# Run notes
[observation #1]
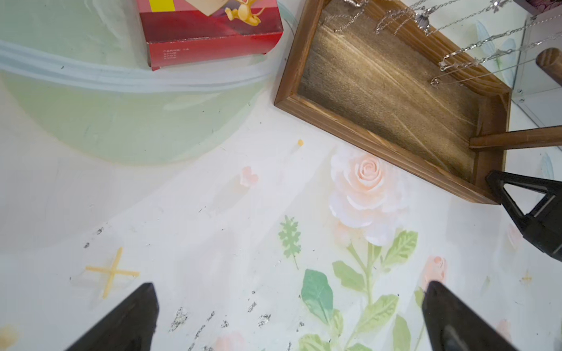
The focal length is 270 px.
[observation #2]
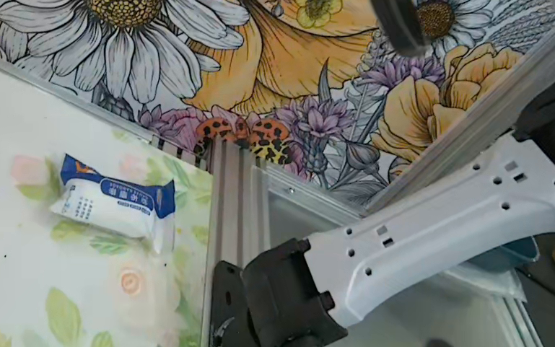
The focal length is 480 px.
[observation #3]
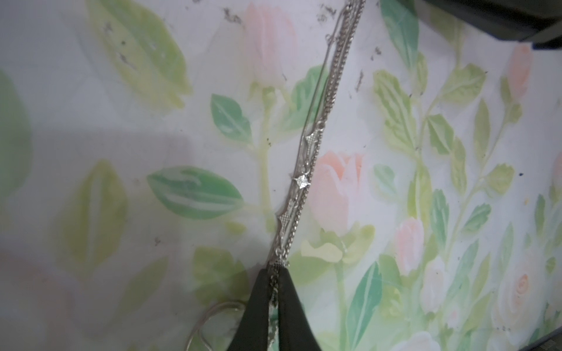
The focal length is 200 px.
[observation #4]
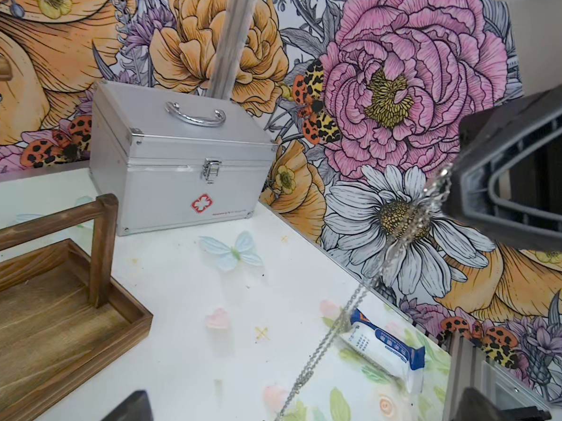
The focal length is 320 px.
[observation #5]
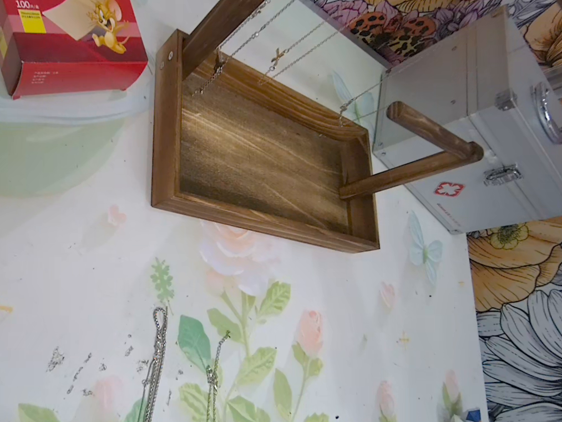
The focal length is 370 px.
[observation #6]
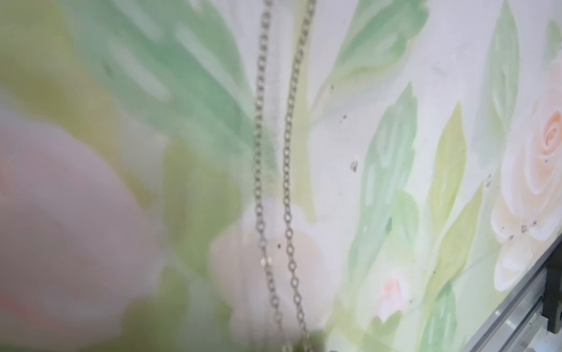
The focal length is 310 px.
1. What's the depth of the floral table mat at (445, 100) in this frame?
around 103 mm
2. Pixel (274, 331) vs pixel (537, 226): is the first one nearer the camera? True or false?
true
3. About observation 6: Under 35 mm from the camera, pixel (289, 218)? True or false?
false
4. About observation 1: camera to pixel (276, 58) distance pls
around 258 mm
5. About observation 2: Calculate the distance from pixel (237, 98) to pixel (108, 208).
around 272 mm
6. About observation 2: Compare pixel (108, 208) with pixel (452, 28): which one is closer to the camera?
pixel (108, 208)
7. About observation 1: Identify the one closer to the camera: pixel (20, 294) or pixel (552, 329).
pixel (20, 294)
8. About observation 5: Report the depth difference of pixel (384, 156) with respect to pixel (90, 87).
around 351 mm
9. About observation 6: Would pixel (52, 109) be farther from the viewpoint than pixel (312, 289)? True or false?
false
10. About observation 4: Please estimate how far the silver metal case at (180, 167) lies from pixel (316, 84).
around 343 mm
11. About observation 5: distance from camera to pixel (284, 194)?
around 455 mm
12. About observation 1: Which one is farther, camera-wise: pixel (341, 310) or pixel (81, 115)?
pixel (341, 310)
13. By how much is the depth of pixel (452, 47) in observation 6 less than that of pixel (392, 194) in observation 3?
27 mm
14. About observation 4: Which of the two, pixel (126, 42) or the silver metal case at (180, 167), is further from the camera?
pixel (126, 42)
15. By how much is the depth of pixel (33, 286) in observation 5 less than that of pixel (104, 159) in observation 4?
289 mm
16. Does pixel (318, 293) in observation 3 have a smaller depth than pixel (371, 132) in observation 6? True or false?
false
